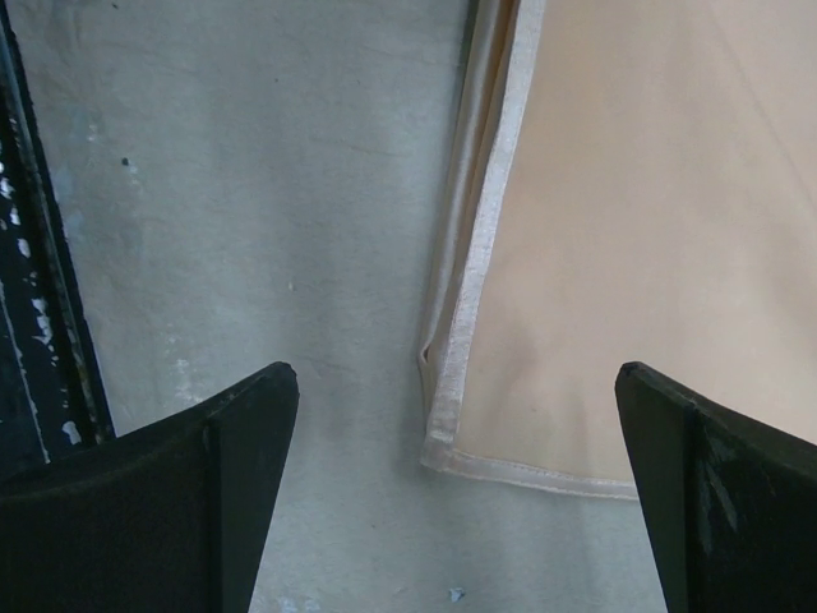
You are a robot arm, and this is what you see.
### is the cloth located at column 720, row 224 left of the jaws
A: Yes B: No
B

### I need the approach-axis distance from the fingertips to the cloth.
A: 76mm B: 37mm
A

